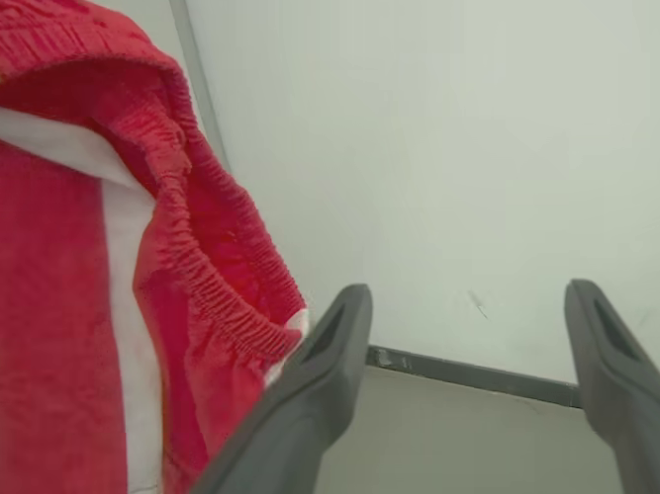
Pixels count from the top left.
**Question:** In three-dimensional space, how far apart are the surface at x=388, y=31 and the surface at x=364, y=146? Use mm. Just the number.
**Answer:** 171

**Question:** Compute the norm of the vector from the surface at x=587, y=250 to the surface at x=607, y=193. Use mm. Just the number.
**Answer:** 88

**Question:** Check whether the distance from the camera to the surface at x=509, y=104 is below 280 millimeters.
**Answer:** No

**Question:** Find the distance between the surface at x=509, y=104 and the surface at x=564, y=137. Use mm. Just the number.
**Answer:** 89

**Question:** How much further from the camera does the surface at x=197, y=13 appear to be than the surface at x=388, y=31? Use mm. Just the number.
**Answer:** 195

